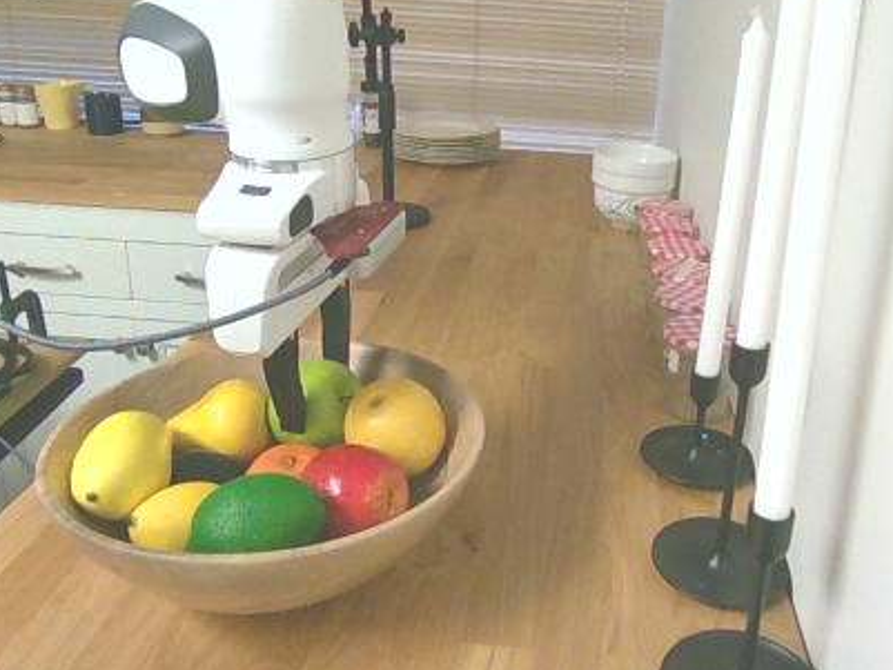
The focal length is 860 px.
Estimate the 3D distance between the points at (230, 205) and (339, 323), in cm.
18.1
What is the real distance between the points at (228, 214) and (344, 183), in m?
0.087
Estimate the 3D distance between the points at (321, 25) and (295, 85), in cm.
4.3
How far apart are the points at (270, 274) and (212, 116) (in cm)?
12.1
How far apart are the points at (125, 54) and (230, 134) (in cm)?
9.2
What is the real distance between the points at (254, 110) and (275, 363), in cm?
18.5
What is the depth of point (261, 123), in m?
0.574
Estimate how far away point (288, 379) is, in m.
0.636
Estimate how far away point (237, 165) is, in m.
0.595
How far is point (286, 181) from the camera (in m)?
0.582
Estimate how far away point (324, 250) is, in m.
0.651
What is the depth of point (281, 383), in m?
0.641
